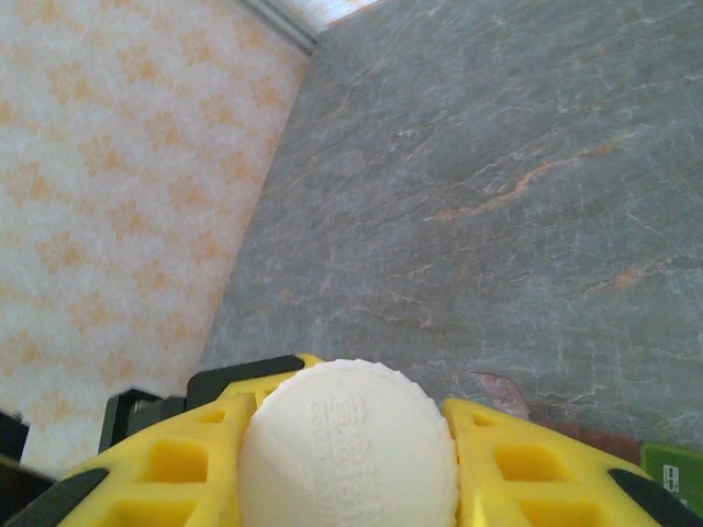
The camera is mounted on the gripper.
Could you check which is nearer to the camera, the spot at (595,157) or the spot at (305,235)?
spot at (595,157)
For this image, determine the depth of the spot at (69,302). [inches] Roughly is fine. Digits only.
23
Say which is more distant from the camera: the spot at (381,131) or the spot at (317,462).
spot at (381,131)
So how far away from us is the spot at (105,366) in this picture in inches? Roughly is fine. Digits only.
25
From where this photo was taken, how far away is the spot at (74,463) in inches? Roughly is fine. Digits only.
24
